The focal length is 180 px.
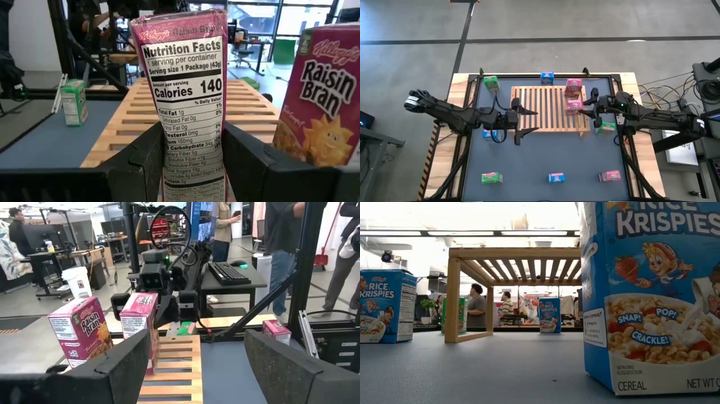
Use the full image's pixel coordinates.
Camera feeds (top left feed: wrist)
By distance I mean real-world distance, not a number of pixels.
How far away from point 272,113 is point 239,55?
14.812 feet

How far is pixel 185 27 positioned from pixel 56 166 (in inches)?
17.50

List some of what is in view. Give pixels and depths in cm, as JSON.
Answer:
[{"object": "box", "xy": [193, 140], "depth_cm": 9.0}]

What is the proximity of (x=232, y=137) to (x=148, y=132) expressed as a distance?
0.040 metres

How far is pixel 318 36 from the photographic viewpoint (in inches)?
4.82

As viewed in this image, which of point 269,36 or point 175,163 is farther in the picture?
point 269,36

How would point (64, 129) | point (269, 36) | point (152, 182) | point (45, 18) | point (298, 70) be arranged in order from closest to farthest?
point (152, 182) → point (298, 70) → point (64, 129) → point (45, 18) → point (269, 36)

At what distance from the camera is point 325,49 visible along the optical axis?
0.379 feet

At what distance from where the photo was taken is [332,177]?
0.127 feet

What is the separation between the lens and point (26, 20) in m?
3.483

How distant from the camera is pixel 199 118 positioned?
0.287 feet

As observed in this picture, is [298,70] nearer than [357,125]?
No

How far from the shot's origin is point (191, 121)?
0.087 m

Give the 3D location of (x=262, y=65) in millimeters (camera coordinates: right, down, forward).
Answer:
(2130, -880, 4626)

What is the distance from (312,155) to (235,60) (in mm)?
4636

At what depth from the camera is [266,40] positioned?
4.515m

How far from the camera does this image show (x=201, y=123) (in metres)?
0.088

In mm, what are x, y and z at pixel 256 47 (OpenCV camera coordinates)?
(1884, -1277, 4415)
